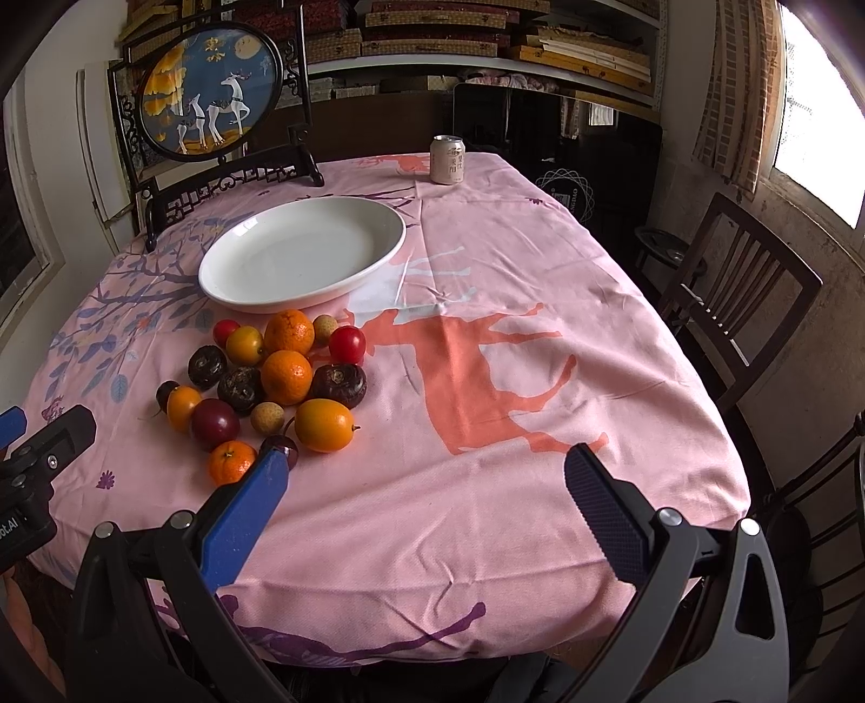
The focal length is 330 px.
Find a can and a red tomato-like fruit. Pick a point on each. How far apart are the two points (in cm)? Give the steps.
Can: at (446, 150), depth ≈ 51.7 cm
Red tomato-like fruit: at (346, 345), depth ≈ 25.7 cm
Difference in the image plane ≈ 37.0 cm
Depth difference = 51.7 − 25.7 = 26.0 cm
Distance = √(difference in the image plane² + depth difference²) = √(37.0² + 26.0²) = 45.2 cm
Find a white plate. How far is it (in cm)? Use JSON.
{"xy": [304, 252], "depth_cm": 38.1}
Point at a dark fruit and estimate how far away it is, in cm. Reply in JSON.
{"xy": [334, 382], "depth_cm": 23.5}
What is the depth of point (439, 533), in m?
0.17
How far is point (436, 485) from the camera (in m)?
0.19
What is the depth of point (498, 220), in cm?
44.6
